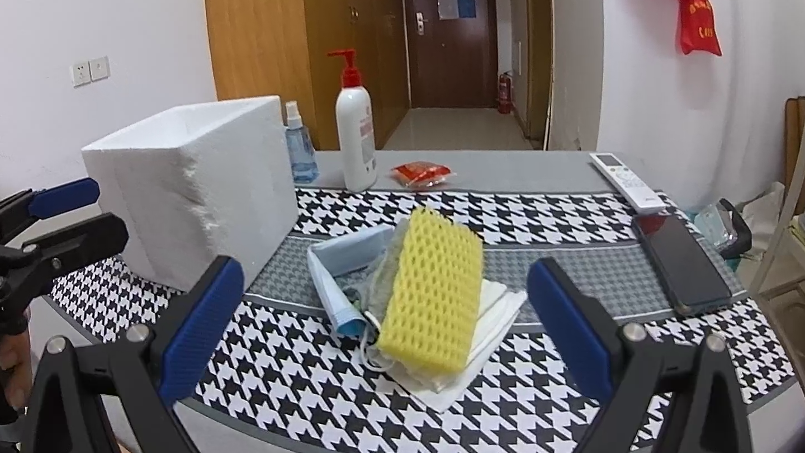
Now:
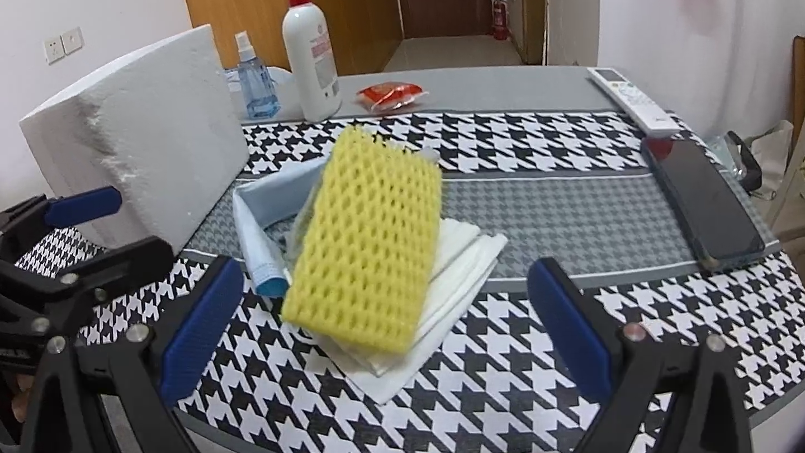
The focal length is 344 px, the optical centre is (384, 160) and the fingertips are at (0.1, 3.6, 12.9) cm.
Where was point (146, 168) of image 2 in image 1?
[226, 219]
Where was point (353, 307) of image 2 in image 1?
[429, 337]
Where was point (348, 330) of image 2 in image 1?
[426, 353]
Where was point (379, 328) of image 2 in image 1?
[446, 352]
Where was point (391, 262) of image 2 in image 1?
[453, 306]
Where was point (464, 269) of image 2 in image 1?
[496, 316]
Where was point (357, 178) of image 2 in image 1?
[428, 245]
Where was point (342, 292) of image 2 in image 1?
[422, 326]
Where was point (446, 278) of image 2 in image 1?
[484, 321]
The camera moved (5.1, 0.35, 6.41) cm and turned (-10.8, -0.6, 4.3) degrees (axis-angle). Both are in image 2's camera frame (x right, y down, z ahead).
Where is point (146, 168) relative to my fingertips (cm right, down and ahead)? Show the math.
Match in image 1: (226, 219)
Lens distortion: too large to triangulate
Depth by eye ≈ 21.6 cm
Right of the camera ≈ -18.2 cm
Down from the camera ≈ 0.6 cm
Offset = (right, down, depth) - fingertips = (-18.2, 0.6, 21.6) - (0.1, 3.6, 12.9) = (-18.3, -3.0, 8.7) cm
Is that point where the fingertips would close? no
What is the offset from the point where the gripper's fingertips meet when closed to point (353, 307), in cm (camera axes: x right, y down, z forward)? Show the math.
Match in image 1: (429, 337)
Lens distortion: too large to triangulate
Depth by eye ≈ 14.5 cm
Right of the camera ≈ -1.4 cm
Down from the camera ≈ 6.6 cm
Offset = (right, down, depth) - fingertips = (-1.4, 6.6, 14.5) - (0.1, 3.6, 12.9) = (-1.5, 3.0, 1.6) cm
Is that point where the fingertips would close? no
